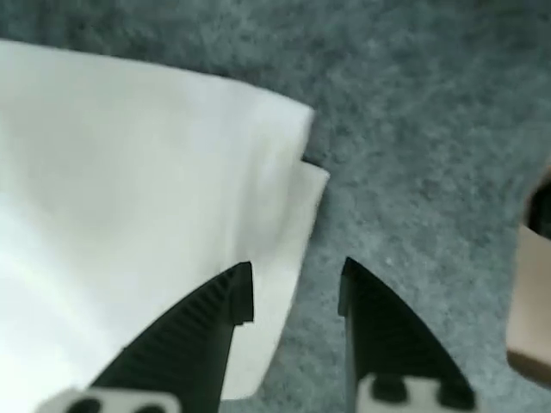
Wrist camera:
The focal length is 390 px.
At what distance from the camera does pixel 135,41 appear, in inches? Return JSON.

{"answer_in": 4.9}

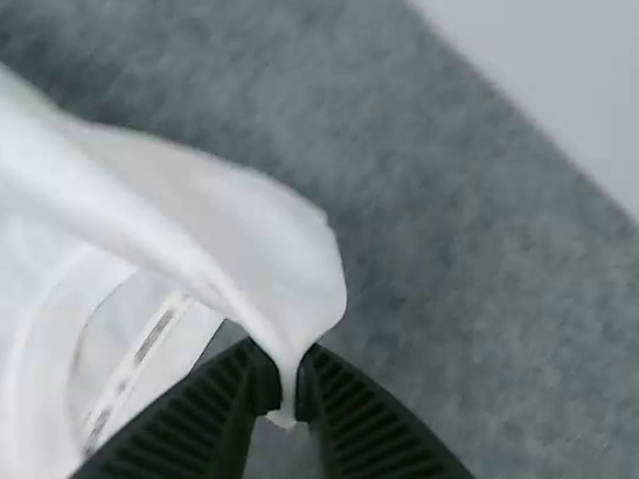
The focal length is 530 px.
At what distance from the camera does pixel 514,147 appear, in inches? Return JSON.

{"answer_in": 12.1}

